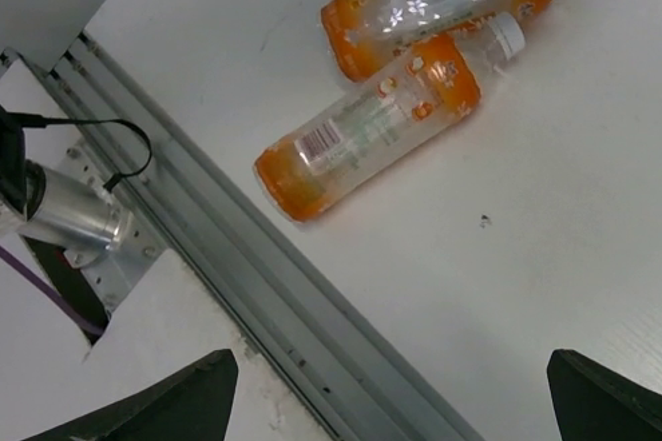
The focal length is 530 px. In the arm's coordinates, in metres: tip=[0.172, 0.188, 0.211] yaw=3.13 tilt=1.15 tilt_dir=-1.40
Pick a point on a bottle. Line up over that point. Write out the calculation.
Bottle: pixel (431, 87)
Going straight down, the gripper lands at: (519, 396)
Offset right in the image ≈ -0.039 m
Offset up in the image ≈ 0.214 m
Image right, in the arm's axes = (cos(yaw), sin(yaw)) = (cos(3.13), sin(3.13)) = (-1.000, 0.012)
Image up, in the arm's axes = (-sin(yaw), cos(yaw)) = (-0.012, -1.000)
Move = offset right · image right + offset up · image up = -0.039 · (-1.000, 0.012) + 0.214 · (-0.012, -1.000) = (0.036, -0.214) m
Goal = tip + move = (0.172, 0.188) + (0.036, -0.214) = (0.208, -0.026) m
Length of the move = √(0.036² + (-0.214)²) = 0.217 m
Lined up before the move (within 0.02 m)? 0.217 ≥ 0.02, so no
